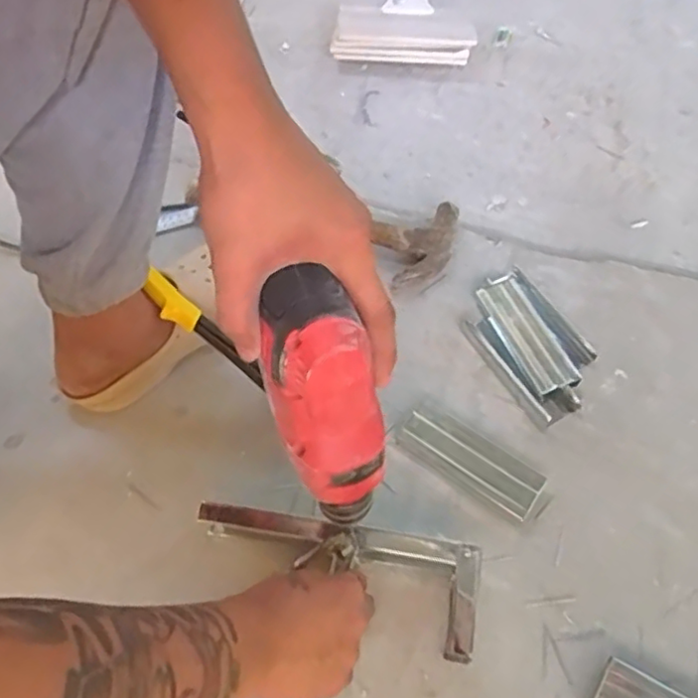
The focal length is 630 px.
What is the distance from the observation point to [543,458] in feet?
2.020

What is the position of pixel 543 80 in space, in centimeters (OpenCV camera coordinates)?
(31.7, -43.7, 102.7)

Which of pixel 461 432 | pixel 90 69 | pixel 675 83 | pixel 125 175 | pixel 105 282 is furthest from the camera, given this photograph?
pixel 675 83

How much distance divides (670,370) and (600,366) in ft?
0.243

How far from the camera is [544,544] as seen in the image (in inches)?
22.09

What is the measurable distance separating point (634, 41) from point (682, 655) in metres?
0.925

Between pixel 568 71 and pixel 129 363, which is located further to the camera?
pixel 568 71

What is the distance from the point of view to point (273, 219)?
0.302m

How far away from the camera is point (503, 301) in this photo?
2.257ft

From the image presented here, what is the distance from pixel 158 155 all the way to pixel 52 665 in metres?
0.363

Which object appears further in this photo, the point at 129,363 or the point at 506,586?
the point at 129,363

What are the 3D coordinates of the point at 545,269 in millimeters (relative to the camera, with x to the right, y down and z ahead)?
(229, -93, 733)

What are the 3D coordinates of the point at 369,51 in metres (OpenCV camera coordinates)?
(0.032, -0.462, 0.982)

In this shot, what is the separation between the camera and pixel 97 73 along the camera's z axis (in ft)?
1.296

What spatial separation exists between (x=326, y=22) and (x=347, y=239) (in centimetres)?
90.0

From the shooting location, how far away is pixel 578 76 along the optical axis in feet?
3.293

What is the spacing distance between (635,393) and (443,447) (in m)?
0.216

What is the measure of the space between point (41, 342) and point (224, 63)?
1.985 feet

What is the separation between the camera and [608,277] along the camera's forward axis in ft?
2.394

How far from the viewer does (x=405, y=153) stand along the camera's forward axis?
35.11 inches

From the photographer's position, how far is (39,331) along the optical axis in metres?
0.782

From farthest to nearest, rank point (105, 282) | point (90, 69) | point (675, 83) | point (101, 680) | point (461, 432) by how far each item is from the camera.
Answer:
point (675, 83), point (461, 432), point (105, 282), point (90, 69), point (101, 680)

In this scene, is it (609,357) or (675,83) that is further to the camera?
(675,83)
